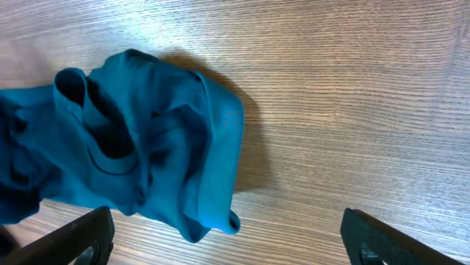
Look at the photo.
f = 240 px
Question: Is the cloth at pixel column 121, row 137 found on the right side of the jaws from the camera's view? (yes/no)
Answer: no

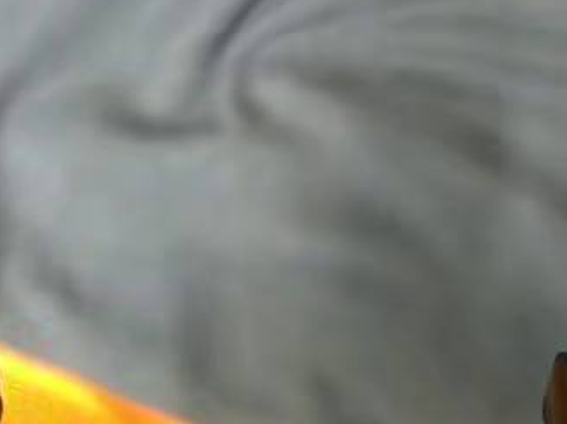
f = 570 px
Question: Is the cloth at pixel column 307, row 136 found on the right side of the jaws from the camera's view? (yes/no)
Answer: yes

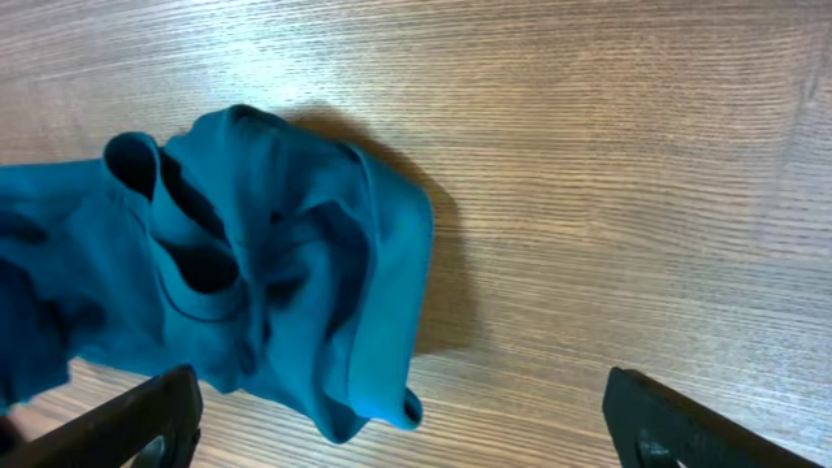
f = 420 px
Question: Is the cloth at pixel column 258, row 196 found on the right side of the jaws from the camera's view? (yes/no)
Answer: no

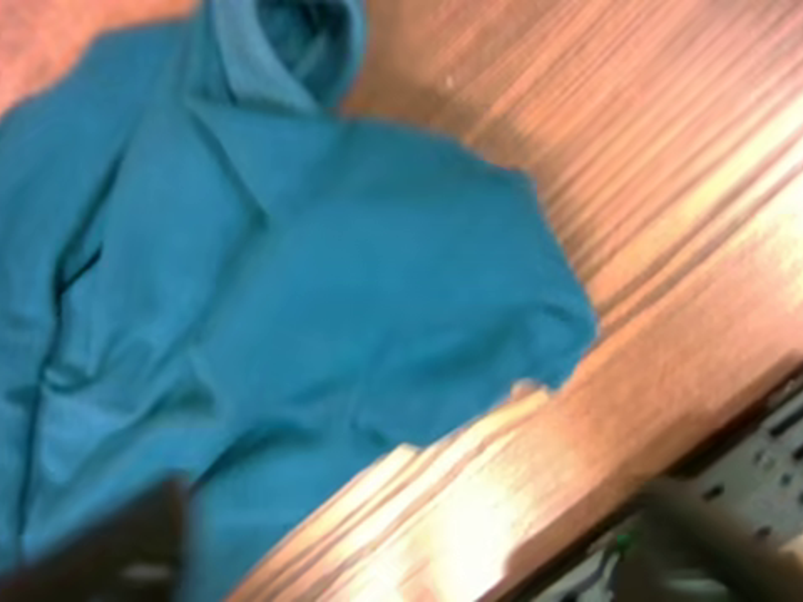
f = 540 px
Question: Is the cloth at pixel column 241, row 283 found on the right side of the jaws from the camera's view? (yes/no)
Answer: no

